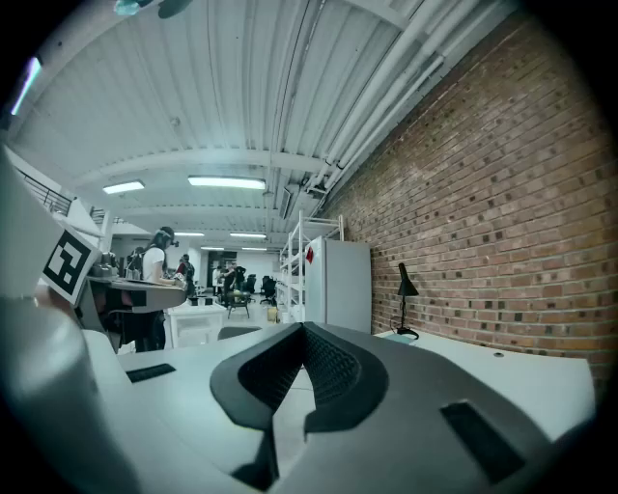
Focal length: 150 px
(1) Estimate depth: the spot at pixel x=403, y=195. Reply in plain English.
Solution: Close to 106.8 centimetres.
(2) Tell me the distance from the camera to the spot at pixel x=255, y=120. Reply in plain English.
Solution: Maybe 133.2 centimetres.
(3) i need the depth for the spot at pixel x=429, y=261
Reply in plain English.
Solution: The camera is 84.1 centimetres from the spot at pixel x=429, y=261.
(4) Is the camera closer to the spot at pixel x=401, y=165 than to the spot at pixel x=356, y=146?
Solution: Yes.
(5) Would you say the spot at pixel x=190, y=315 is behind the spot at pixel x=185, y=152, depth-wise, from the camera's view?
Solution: No.
